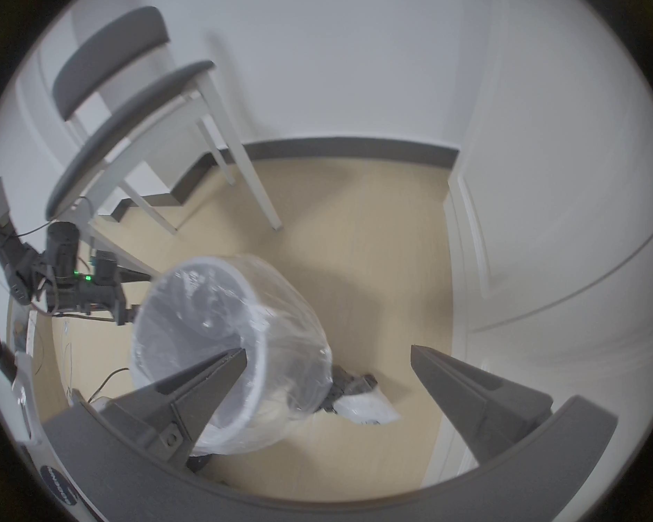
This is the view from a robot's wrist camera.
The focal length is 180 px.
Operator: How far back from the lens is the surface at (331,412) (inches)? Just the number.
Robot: 11.5
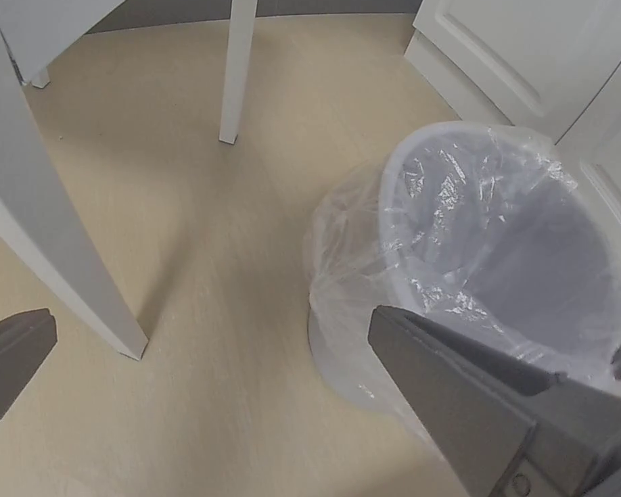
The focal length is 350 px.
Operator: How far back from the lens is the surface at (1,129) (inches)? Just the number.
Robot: 2.4
